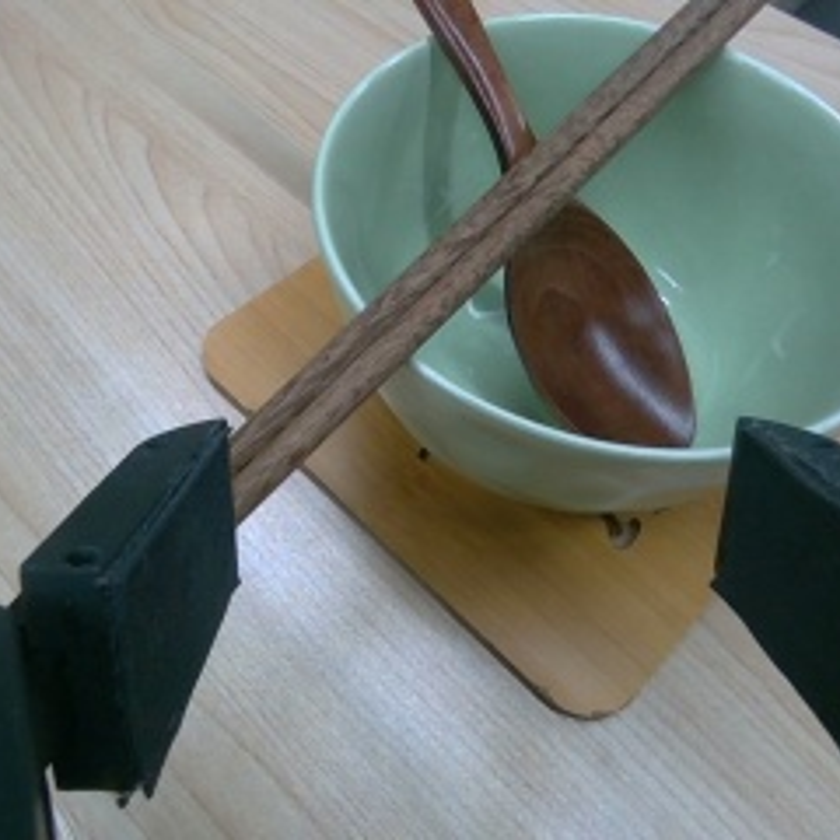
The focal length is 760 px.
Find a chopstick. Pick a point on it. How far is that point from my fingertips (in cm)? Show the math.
Where the fingertips would meet: at (474, 463), depth: about 11.2 cm
Chopstick: at (285, 428), depth: about 11.9 cm
Ahead = object depth - fingertip depth = 11.9 - 11.2 = 0.7 cm
Right of the fingertips: about -2.9 cm
Down from the fingertips: about -0.5 cm
Total distance = sqrt(ahead^2 + right^2 + down^2) = sqrt(0.7^2 + (-2.9)^2 + (-0.5)^2) = 3.0 cm
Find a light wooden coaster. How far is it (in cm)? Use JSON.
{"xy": [579, 607], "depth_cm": 17.4}
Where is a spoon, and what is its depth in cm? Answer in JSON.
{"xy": [600, 348], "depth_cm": 17.5}
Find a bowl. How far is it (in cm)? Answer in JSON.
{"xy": [747, 194], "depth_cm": 18.6}
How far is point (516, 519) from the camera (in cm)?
18.4
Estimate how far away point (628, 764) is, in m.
0.160
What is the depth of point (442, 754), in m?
0.159
